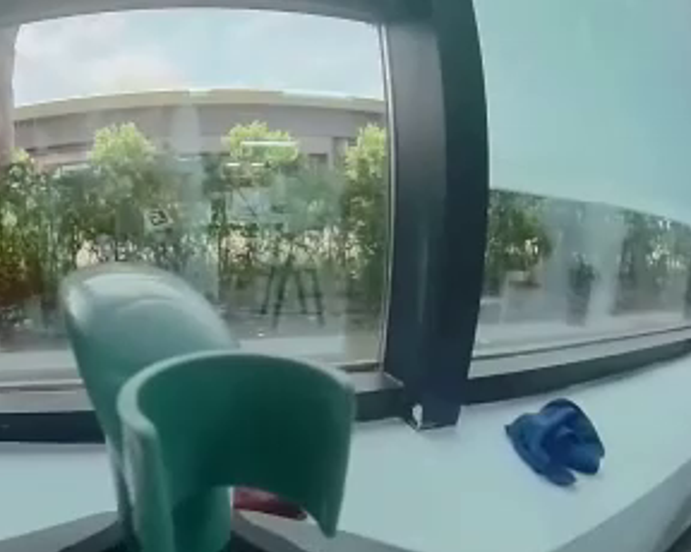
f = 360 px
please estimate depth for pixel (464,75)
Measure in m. Around 0.501 meters.
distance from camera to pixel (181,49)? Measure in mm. Around 445 millimeters.
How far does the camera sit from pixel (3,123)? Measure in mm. Around 344 millimeters.
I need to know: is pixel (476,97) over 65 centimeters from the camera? No.
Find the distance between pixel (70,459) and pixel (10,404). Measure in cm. Around 12.6 centimeters.
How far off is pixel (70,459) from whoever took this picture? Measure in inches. Around 12.9 inches.
